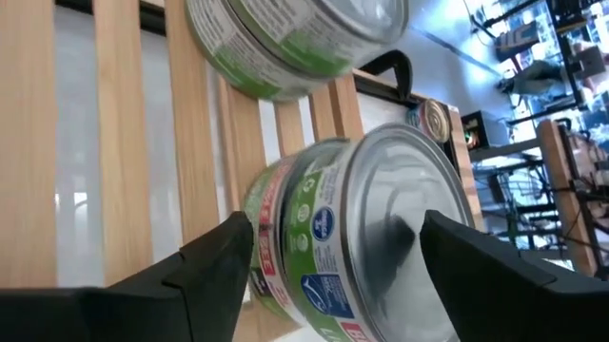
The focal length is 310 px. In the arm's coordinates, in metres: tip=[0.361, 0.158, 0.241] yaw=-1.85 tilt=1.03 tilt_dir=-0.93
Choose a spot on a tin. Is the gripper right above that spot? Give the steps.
Tin: at (267, 80)
Going straight down, the gripper lands at: (335, 227)
Error right in the image ~ -0.019 m
Error up in the image ~ 0.066 m
Image right, in the arm's axes = (cos(yaw), sin(yaw)) = (cos(-1.85), sin(-1.85)) = (-0.276, -0.961)
Image up, in the arm's axes = (-sin(yaw), cos(yaw)) = (0.961, -0.276)
Move = error right * image right + error up * image up = -0.019 * (-0.276, -0.961) + 0.066 * (0.961, -0.276) = (0.069, 0.000) m
Goal = tip + move = (0.361, 0.158) + (0.069, 0.000) = (0.430, 0.158) m
Length of the move = sqrt(0.069**2 + 0.000**2) = 0.069 m
Lined up (within 0.02 m)? 0.069 >= 0.02, so no
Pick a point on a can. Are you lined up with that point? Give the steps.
Can: at (326, 34)
Going straight down, the gripper lands at: (335, 227)
Error right in the image ~ -0.020 m
Error up in the image ~ 0.064 m
Image right, in the arm's axes = (cos(yaw), sin(yaw)) = (cos(-1.85), sin(-1.85)) = (-0.276, -0.961)
Image up, in the arm's axes = (-sin(yaw), cos(yaw)) = (0.961, -0.276)
Move = error right * image right + error up * image up = -0.020 * (-0.276, -0.961) + 0.064 * (0.961, -0.276) = (0.067, 0.002) m
Goal = tip + move = (0.361, 0.158) + (0.067, 0.002) = (0.428, 0.160) m
Length of the move = sqrt(0.067**2 + 0.002**2) = 0.067 m
Lined up (within 0.02 m)? 0.067 >= 0.02, so no
